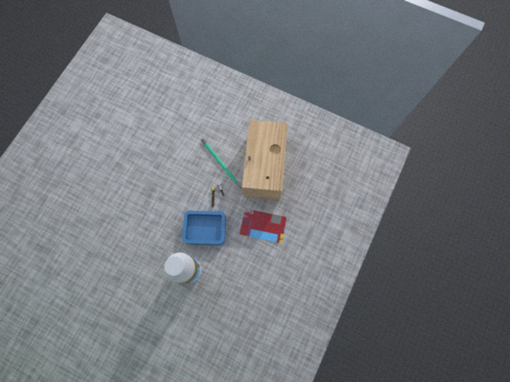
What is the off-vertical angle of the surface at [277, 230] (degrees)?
Around 90 deg

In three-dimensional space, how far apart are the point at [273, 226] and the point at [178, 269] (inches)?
Around 9 in

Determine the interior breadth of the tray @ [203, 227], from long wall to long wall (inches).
Around 2 in

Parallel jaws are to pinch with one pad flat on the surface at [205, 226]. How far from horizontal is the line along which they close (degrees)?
Around 90 deg

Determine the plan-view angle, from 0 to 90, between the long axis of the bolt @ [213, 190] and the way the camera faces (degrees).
Around 1 deg

